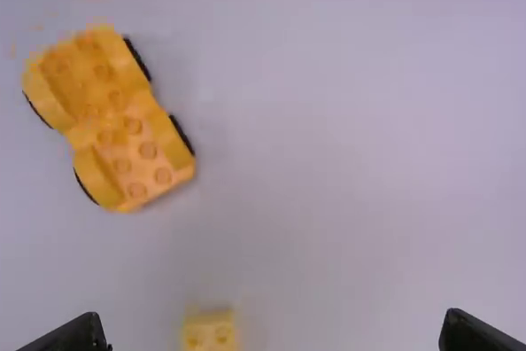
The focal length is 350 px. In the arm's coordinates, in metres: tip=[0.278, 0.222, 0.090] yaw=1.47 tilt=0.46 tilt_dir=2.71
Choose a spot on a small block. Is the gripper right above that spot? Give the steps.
Small block: at (210, 347)
Where the gripper would land: (242, 256)
Offset right in the picture ≈ -0.020 m
Offset up in the picture ≈ -0.048 m
Picture right, in the arm's axes = (cos(yaw), sin(yaw)) = (cos(1.47), sin(1.47)) = (0.101, 0.995)
Picture up, in the arm's axes = (-sin(yaw), cos(yaw)) = (-0.995, 0.101)
Move = offset right * picture right + offset up * picture up = -0.020 * (0.101, 0.995) + (-0.048) * (-0.995, 0.101) = (0.046, -0.025) m
Target = tip + move = (0.278, 0.222) + (0.046, -0.025) = (0.324, 0.197) m
Length of the move = sqrt(0.046^2 + (-0.025)^2) = 0.052 m
Lined up (within 0.02 m)? 0.052 >= 0.02, so no
